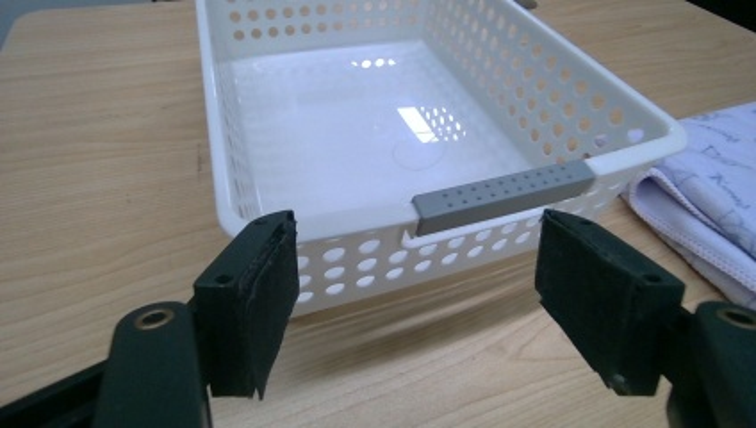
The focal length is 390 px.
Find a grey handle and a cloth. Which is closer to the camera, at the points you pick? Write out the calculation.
Grey handle: pixel (473, 202), depth ~ 13.7 cm
Cloth: pixel (690, 197), depth ~ 23.2 cm
Depths: 13.7 < 23.2
Answer: grey handle
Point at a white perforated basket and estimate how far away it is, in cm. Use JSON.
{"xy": [416, 120], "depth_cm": 30.7}
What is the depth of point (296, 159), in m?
0.27
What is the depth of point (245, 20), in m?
0.33
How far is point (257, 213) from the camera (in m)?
0.23
